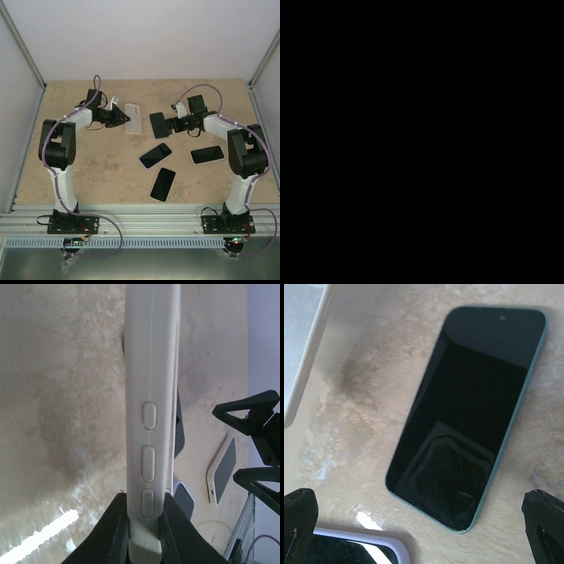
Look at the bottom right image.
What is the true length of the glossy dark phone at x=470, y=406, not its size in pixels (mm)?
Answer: Roughly 147 mm.
